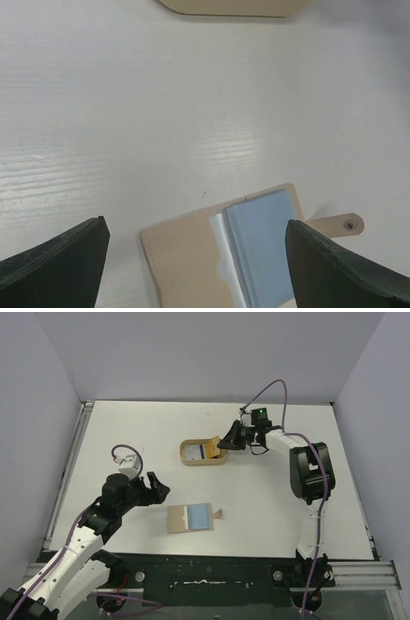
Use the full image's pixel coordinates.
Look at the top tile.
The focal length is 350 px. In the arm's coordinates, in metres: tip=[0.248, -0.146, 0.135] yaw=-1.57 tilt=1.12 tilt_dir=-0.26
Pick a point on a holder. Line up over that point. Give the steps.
Holder: at (188, 292)
Where the gripper would land: (123, 234)
Offset right in the image ≈ 0.055 m
Offset up in the image ≈ -0.045 m
Image right, in the arm's axes = (cos(yaw), sin(yaw)) = (cos(-1.57), sin(-1.57)) = (0.001, -1.000)
Image up, in the arm's axes = (-sin(yaw), cos(yaw)) = (1.000, 0.001)
Move = offset right × image right + offset up × image up = 0.055 × (0.001, -1.000) + (-0.045) × (1.000, 0.001) = (-0.045, -0.055) m
Target = tip + move = (0.248, -0.146) + (-0.045, -0.055) = (0.203, -0.201) m
Length of the move = √((-0.045)² + (-0.055)²) = 0.071 m
Lined up before the move (within 0.02 m)? 0.071 ≥ 0.02, so no
